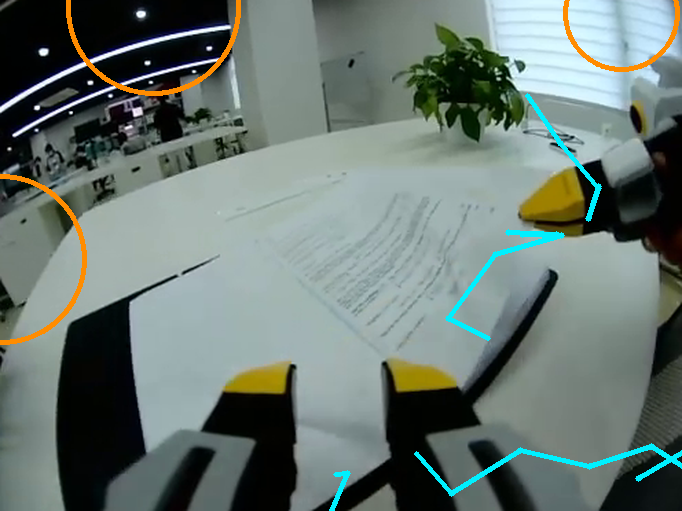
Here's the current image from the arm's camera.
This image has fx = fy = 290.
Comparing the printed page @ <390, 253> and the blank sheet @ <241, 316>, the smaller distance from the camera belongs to the blank sheet.
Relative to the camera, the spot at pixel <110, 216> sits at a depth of 23.4 in.
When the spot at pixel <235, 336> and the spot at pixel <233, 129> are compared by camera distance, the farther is the spot at pixel <233, 129>.
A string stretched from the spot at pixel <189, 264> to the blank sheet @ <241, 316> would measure 6.1 in.
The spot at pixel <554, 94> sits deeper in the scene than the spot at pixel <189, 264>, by 45.3 in.
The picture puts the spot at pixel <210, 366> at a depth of 7.9 in.
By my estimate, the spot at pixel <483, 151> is 26.8 in from the camera.
